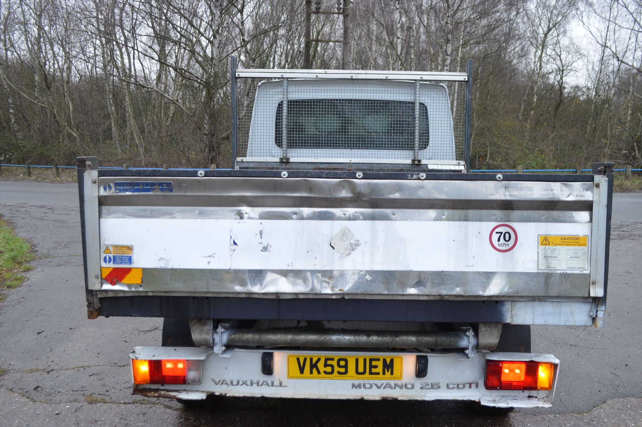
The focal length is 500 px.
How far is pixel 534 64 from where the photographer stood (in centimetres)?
2841

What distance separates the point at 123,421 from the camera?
3310 millimetres

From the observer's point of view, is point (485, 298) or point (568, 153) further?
point (568, 153)

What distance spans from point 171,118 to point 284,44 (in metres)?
5.95

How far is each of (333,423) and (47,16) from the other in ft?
89.0

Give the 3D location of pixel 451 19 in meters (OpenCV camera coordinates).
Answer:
(4.67, -6.92, 17.96)

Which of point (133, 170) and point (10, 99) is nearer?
point (133, 170)

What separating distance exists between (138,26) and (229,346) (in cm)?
1607

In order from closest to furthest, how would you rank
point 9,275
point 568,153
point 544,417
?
1. point 544,417
2. point 9,275
3. point 568,153

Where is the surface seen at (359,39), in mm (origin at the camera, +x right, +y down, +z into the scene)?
(2165, -9571, 27880)

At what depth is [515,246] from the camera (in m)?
2.40

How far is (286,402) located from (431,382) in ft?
4.30

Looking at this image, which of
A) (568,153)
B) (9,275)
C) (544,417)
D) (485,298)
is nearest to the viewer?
(485,298)

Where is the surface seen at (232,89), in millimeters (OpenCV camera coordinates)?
(-803, -1133, 4651)

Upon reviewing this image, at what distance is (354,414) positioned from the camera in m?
3.42

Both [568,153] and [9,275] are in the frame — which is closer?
[9,275]

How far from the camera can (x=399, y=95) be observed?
4731 millimetres

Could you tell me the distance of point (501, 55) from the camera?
1060 inches

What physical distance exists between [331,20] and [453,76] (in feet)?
78.5

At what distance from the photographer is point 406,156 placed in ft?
15.4

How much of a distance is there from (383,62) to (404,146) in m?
23.3

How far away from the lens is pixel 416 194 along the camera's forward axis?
2.40 meters

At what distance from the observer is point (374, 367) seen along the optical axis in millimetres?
2706
